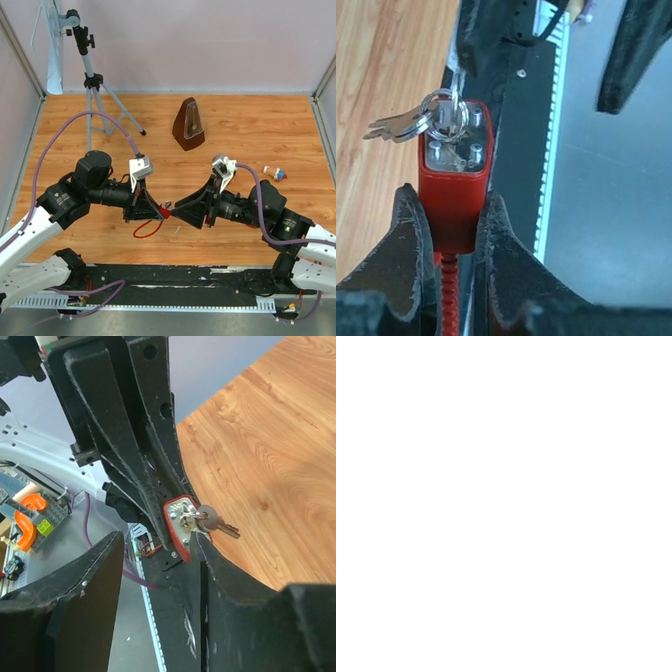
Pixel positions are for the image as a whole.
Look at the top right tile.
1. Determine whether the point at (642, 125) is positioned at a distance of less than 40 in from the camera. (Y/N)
Y
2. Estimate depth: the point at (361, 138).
38 cm
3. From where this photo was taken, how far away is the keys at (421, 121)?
12 cm
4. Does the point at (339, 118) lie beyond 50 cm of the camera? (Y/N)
N
